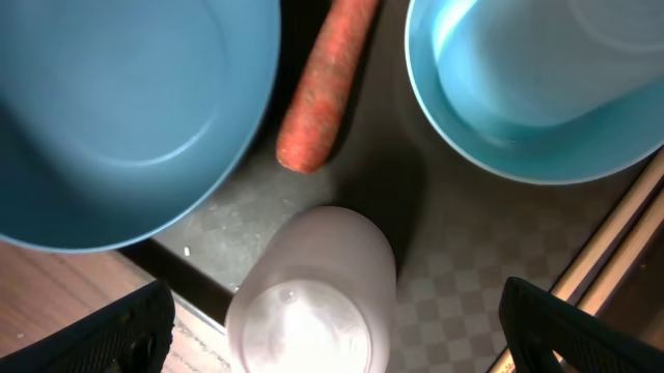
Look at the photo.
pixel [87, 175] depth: 19.8 cm.
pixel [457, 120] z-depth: 17.5 cm.
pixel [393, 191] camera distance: 19.0 cm.
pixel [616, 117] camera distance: 16.1 cm.
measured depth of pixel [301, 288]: 11.1 cm.
